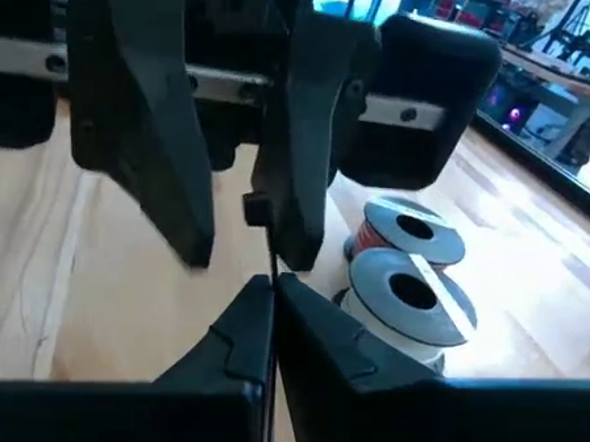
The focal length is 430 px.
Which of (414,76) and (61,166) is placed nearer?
(414,76)

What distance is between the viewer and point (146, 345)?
18.1 cm

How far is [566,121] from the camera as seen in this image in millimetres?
2488

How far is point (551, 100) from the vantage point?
2500 millimetres

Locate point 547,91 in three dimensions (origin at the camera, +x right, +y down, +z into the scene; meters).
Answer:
(1.357, -0.705, 2.504)

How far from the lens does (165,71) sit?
9.9cm

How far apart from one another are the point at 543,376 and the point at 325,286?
131 millimetres

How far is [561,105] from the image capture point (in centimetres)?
248.2

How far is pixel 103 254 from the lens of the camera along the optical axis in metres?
0.213

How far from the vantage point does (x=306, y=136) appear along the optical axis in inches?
4.06

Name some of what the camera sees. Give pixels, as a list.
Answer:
- ziptie [273, 272]

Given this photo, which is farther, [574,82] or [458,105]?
[574,82]

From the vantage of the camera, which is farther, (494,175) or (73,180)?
(494,175)

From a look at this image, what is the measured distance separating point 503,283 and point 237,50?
0.855ft

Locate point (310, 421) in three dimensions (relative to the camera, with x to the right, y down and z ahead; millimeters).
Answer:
(2, 35, 74)

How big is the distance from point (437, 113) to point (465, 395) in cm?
15.3

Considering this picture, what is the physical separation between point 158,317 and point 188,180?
126mm

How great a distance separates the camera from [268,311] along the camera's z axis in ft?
0.270
